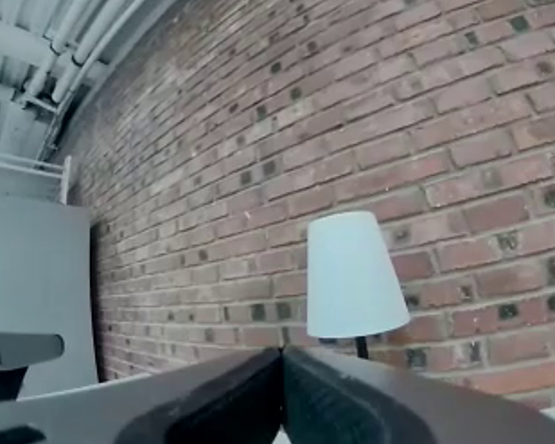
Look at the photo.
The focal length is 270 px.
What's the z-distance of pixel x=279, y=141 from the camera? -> 0.663 m
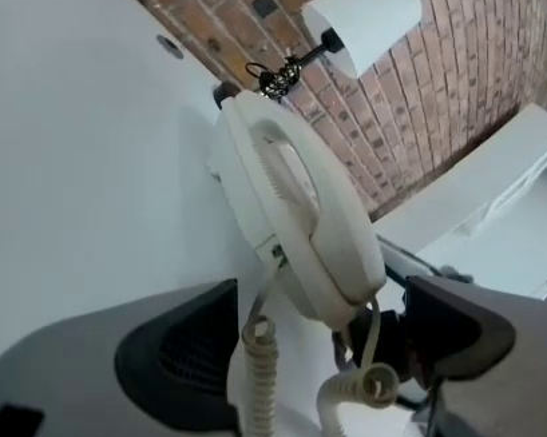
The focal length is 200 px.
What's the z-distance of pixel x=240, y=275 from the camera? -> 0.171 m
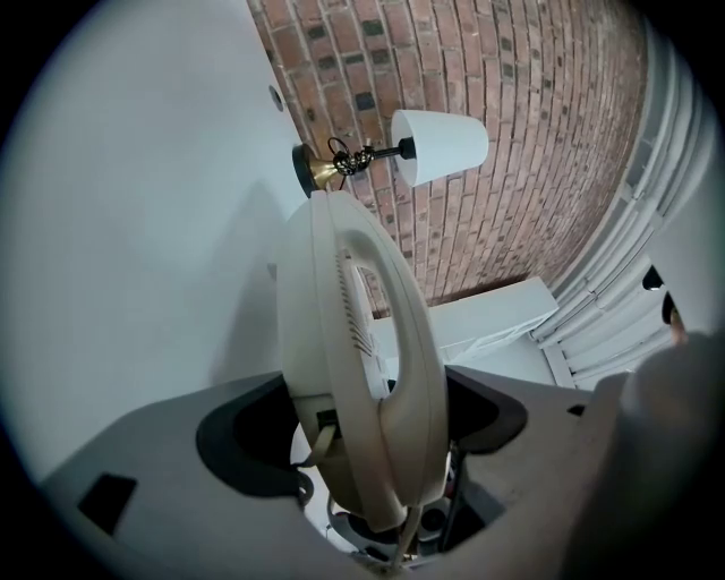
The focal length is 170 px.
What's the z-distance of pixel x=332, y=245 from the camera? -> 0.096 m
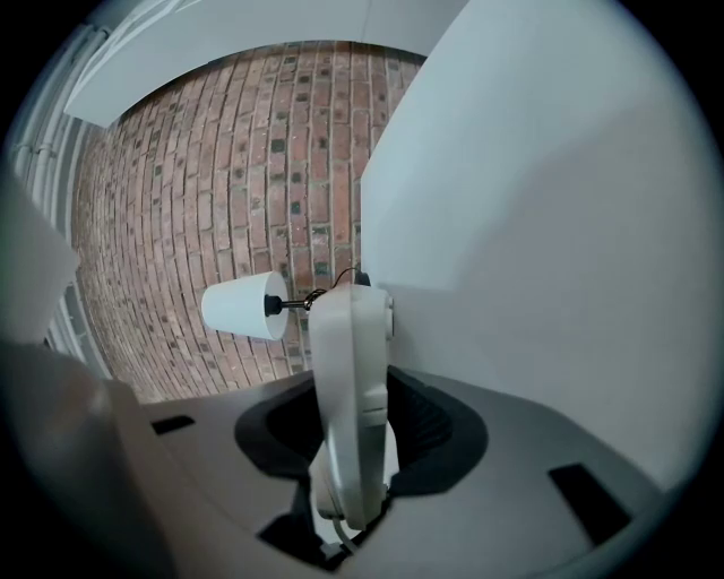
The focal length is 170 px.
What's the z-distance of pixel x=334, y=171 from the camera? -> 0.410 m
